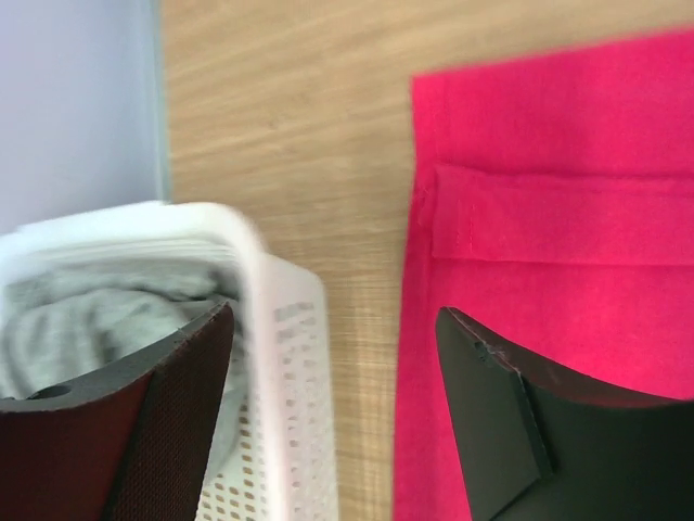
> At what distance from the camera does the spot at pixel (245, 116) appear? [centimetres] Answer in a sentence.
It's 30.6 centimeters away.
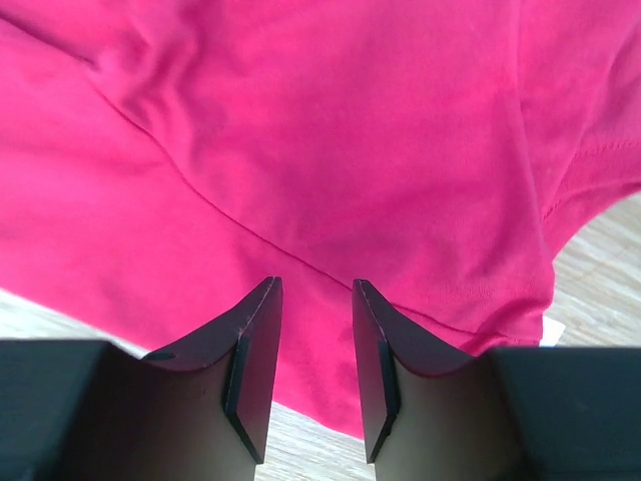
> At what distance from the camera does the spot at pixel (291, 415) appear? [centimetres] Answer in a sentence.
It's 20.5 centimeters away.
